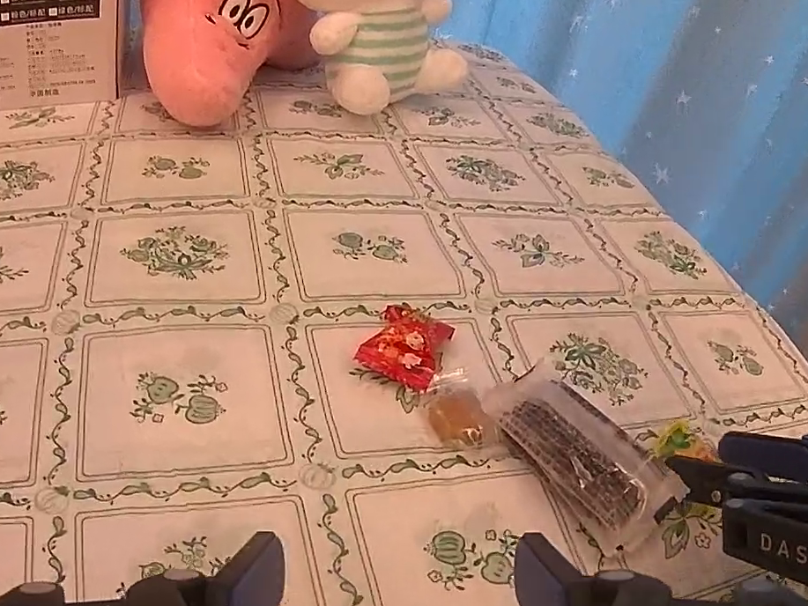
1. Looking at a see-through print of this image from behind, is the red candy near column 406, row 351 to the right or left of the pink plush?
left
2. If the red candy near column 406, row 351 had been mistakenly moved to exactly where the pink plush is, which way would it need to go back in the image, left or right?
right
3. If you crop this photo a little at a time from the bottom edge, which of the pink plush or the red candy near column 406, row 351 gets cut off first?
the red candy
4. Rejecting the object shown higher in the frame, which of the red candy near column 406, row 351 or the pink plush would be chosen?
the red candy
